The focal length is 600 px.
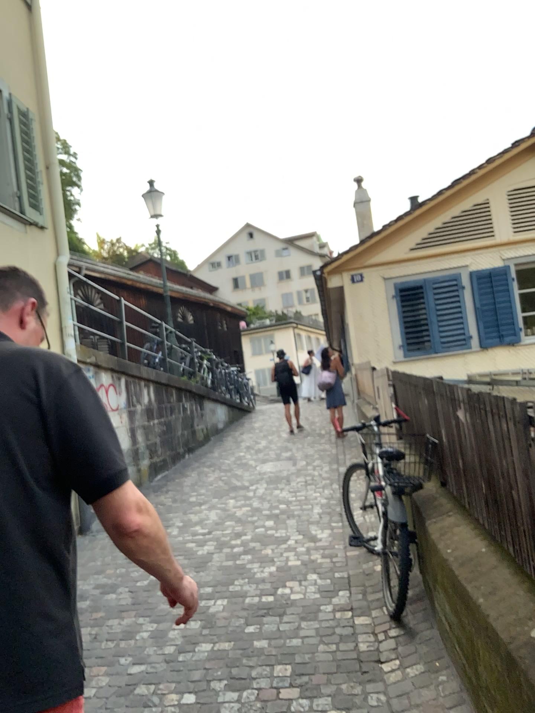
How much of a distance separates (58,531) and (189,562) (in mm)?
3721

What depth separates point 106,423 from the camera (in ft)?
3.69

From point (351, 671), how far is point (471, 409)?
141cm

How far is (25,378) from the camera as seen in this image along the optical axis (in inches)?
42.7

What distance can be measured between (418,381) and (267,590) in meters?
1.67

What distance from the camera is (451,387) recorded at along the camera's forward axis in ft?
8.89

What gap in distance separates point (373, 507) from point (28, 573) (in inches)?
142

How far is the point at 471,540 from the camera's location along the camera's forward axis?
101 inches

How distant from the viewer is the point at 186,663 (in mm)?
3064

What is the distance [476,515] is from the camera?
248 cm

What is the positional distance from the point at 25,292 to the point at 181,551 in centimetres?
391

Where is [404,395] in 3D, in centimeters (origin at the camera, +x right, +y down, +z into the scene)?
(94, 28, 415)

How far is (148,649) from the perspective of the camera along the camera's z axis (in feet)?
10.7

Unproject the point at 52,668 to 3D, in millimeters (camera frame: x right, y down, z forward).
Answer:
(-373, 544, 1040)

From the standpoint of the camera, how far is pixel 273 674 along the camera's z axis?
2.87m

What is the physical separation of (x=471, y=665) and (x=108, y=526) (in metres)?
1.79

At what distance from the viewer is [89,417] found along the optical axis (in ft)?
3.60

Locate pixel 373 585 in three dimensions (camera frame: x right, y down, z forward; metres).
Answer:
(0.66, 1.45, 3.77)
